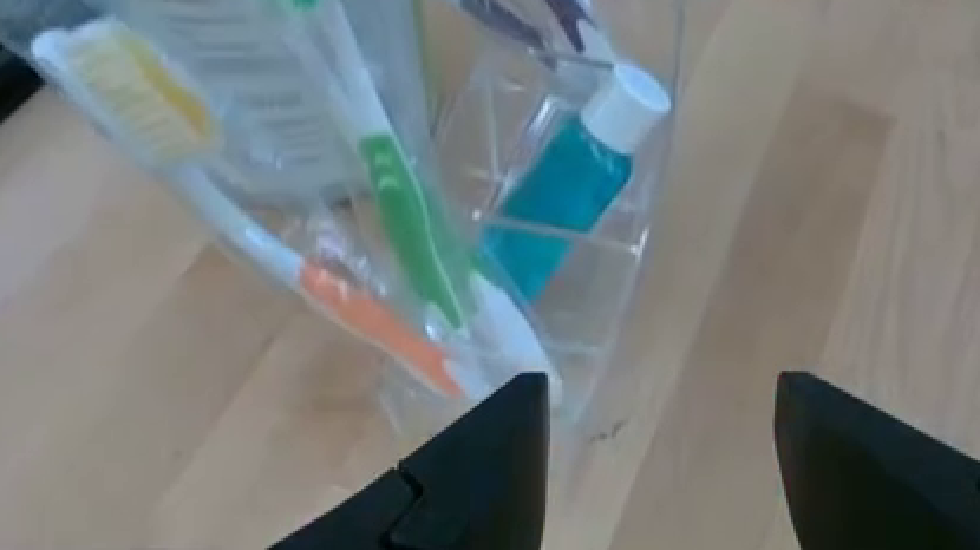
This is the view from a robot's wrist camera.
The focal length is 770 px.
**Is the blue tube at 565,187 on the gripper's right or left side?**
Left

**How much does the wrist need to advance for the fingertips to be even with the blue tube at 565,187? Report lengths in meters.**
~0.153 meters

